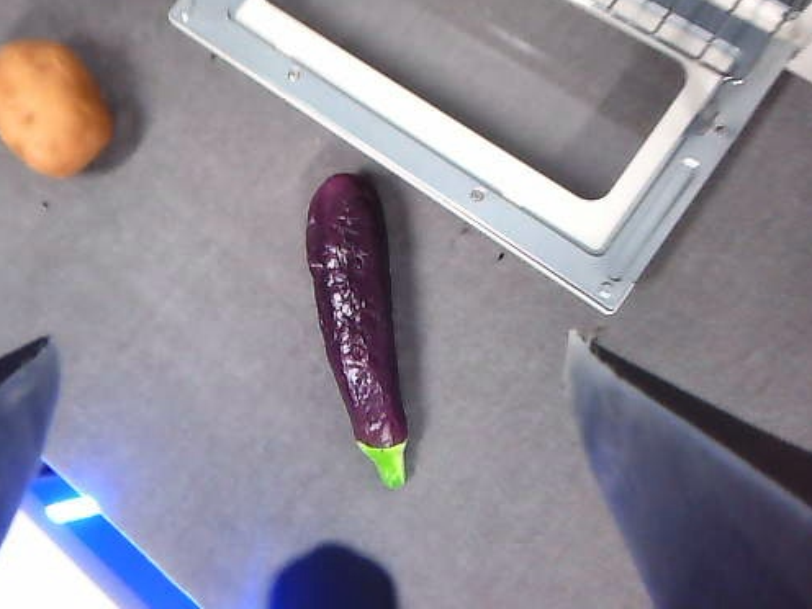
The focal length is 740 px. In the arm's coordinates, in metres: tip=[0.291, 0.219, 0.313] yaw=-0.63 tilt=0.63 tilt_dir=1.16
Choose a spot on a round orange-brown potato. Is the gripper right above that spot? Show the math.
Round orange-brown potato: pixel (49, 110)
Going straight down, the gripper lands at: (398, 392)
Error right in the picture ≈ -0.196 m
Error up in the picture ≈ 0.154 m
Picture right, in the arm's axes = (cos(yaw), sin(yaw)) = (cos(-0.63), sin(-0.63)) = (0.808, -0.589)
Picture up, in the arm's axes = (-sin(yaw), cos(yaw)) = (0.589, 0.808)
Move = error right * picture right + error up * picture up = -0.196 * (0.808, -0.589) + 0.154 * (0.589, 0.808) = (-0.068, 0.240) m
Goal = tip + move = (0.291, 0.219) + (-0.068, 0.240) = (0.223, 0.459) m
Distance to move = sqrt((-0.068)^2 + 0.240^2) = 0.249 m
Lined up (within 0.02 m)? 0.249 >= 0.02, so no
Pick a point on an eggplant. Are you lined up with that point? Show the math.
Eggplant: pixel (347, 252)
Going straight down, the gripper lands at: (398, 392)
Error right in the picture ≈ -0.026 m
Error up in the picture ≈ 0.074 m
Picture right, in the arm's axes = (cos(yaw), sin(yaw)) = (cos(-0.63), sin(-0.63)) = (0.808, -0.589)
Picture up, in the arm's axes = (-sin(yaw), cos(yaw)) = (0.589, 0.808)
Move = error right * picture right + error up * picture up = -0.026 * (0.808, -0.589) + 0.074 * (0.589, 0.808) = (0.023, 0.075) m
Goal = tip + move = (0.291, 0.219) + (0.023, 0.075) = (0.314, 0.294) m
Distance to move = sqrt(0.023^2 + 0.075^2) = 0.078 m
Lined up (within 0.02 m)? 0.078 >= 0.02, so no
